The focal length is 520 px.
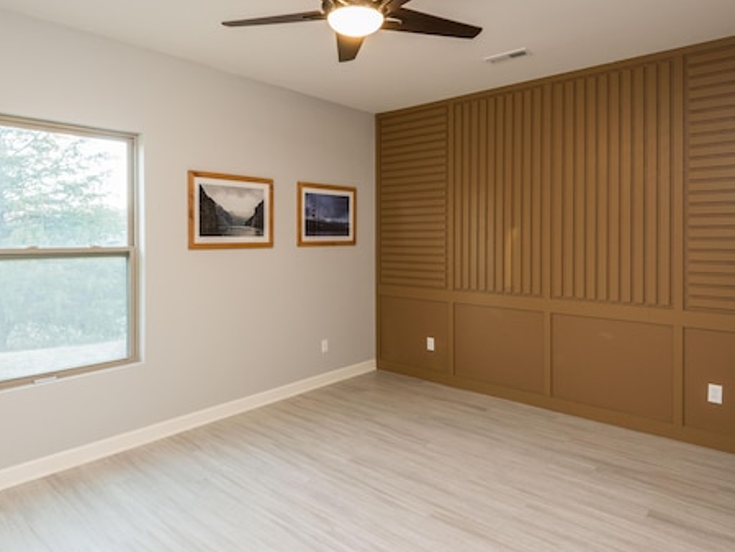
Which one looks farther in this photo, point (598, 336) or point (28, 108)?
point (598, 336)

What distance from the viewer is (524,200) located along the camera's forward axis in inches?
176

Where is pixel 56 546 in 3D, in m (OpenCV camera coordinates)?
(-1.42, 1.24, 2.27)

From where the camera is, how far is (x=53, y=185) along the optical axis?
3.12 m

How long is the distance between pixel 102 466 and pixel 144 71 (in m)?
2.59

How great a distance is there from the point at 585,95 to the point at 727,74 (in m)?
0.89

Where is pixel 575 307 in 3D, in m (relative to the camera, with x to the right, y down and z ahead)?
(1.64, 0.25, 4.18)

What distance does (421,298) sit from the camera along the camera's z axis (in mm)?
5161

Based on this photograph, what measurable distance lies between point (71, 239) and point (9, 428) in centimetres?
117

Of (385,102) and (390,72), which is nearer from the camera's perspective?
(390,72)

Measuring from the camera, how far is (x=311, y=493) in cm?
282

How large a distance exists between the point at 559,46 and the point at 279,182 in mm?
2321

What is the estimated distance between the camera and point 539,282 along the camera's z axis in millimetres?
4386

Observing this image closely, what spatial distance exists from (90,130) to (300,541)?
276cm

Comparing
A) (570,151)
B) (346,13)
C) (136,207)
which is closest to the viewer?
(346,13)

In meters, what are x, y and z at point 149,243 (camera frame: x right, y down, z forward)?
(-1.51, -0.23, 3.52)

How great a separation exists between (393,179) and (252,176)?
1667mm

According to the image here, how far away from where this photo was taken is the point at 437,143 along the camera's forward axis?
196 inches

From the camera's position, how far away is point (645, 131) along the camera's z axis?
12.5 feet

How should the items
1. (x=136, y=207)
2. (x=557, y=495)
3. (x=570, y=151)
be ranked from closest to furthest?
(x=557, y=495) < (x=136, y=207) < (x=570, y=151)

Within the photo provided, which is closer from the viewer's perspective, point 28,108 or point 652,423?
point 28,108

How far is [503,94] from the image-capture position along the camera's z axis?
4517 mm

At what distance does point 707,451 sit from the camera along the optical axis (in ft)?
11.6
